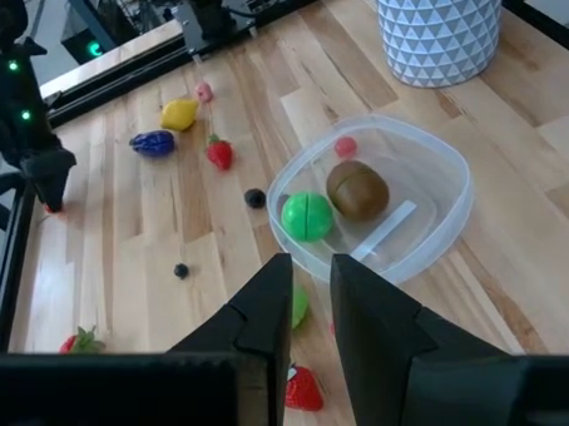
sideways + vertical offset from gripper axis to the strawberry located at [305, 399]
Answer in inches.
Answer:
Right: 0.3 inches; down: 7.6 inches.
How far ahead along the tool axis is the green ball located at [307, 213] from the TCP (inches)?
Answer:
~10.0 inches.
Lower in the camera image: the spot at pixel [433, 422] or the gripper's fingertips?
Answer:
The spot at pixel [433, 422].
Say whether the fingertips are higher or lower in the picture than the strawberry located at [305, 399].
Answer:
Higher.
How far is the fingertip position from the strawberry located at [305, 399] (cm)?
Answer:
~24.3 centimetres.
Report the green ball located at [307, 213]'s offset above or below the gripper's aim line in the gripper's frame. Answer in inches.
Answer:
Down: 3.2 inches.
